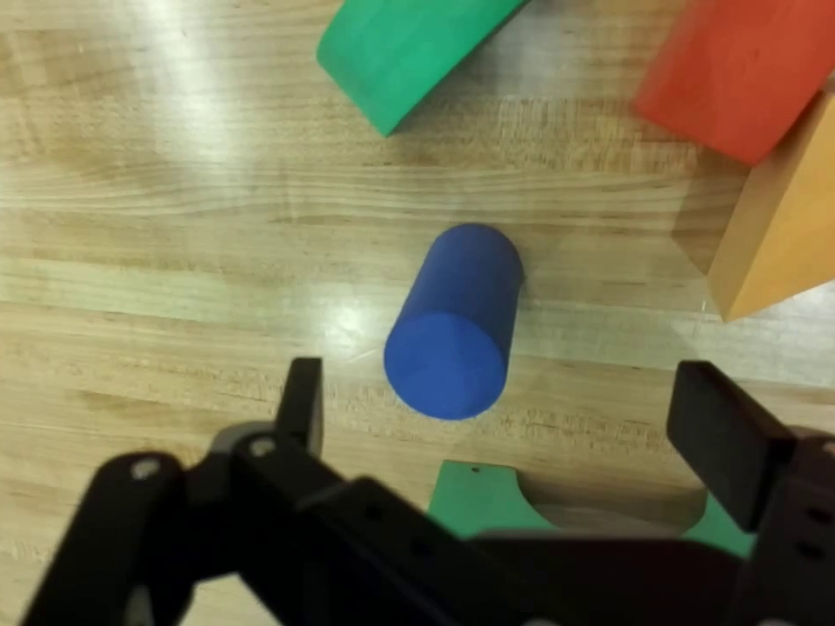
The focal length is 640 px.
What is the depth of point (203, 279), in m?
0.30
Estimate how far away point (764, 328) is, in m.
0.24
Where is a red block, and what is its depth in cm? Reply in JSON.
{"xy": [750, 57], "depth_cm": 16.9}
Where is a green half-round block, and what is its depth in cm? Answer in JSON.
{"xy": [394, 44], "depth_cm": 19.0}
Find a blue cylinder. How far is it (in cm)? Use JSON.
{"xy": [448, 344], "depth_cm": 19.2}
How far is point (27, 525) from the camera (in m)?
0.43
